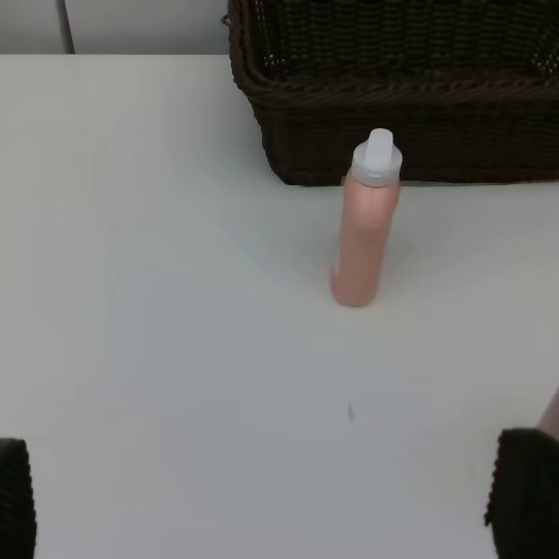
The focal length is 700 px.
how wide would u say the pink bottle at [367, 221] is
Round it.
3 cm
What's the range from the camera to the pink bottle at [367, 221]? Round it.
Approximately 41 cm.
